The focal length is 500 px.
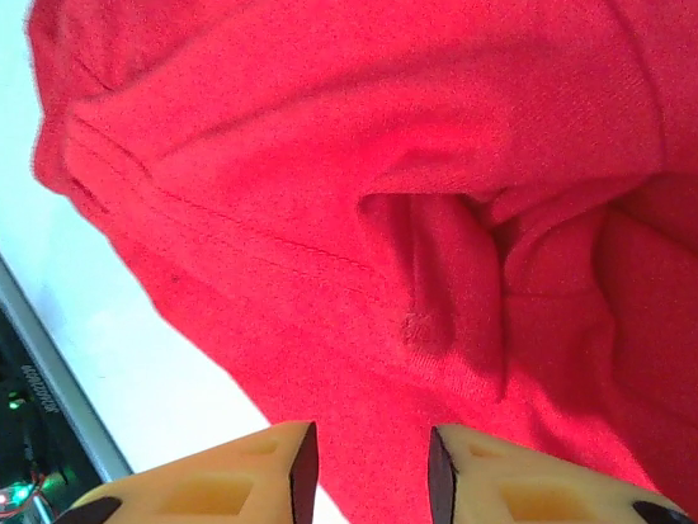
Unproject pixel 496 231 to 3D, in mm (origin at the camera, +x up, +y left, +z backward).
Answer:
(6, -31, -104)

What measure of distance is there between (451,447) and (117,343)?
0.21 meters

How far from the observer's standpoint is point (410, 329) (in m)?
0.11

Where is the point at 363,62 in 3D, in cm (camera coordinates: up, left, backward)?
(4.2, -0.3, -10.6)

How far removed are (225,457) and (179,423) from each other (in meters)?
0.15

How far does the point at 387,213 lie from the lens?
10.9 cm

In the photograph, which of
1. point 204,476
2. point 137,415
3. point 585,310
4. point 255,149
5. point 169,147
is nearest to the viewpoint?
point 204,476

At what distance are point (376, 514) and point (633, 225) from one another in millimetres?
100

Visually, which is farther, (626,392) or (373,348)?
(373,348)

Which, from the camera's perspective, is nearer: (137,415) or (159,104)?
(159,104)

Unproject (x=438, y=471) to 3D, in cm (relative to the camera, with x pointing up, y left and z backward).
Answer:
(-3.6, -1.6, -8.5)

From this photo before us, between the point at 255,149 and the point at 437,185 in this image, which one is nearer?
the point at 437,185

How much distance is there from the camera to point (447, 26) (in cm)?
9.3

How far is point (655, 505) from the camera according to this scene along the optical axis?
0.06m

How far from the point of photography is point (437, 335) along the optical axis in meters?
0.11

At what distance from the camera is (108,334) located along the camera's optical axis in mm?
248

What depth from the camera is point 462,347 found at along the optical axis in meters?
0.11

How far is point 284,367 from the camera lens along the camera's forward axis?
153 millimetres

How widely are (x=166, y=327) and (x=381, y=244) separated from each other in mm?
134

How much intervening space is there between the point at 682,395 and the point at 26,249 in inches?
13.47

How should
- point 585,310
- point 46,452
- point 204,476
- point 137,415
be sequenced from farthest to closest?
point 46,452, point 137,415, point 585,310, point 204,476

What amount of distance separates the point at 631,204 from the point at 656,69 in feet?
0.08

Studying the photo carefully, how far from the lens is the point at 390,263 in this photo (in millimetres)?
110
